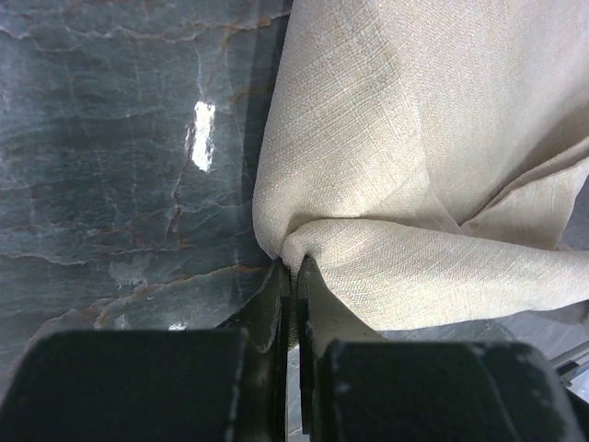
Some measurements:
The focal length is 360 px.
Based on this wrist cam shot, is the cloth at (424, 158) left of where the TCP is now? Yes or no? no
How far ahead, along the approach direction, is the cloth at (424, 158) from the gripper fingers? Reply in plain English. The forward distance from the fingertips along the gripper's pointing direction to the cloth at (424, 158) is 4.2 cm.
